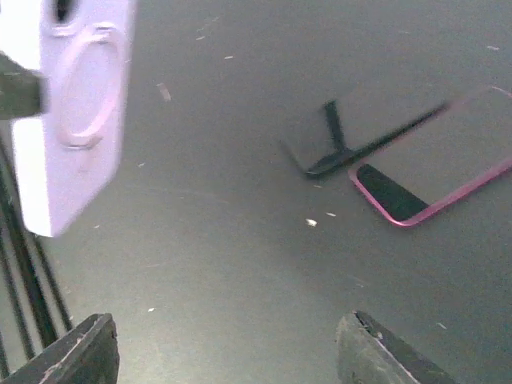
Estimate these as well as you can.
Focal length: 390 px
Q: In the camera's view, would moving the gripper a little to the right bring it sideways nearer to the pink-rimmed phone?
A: Yes.
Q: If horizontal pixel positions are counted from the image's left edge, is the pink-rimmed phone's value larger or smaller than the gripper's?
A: Larger.
